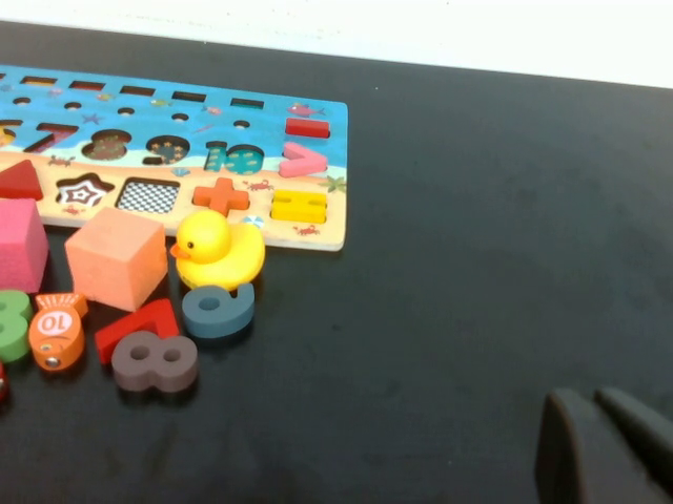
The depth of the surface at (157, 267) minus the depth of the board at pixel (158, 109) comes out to -11.8 cm.
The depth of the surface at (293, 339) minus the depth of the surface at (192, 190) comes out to -6.3 cm.
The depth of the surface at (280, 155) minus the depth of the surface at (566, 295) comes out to 5.6 cm.
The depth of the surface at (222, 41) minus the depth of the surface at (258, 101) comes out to 8.3 cm.
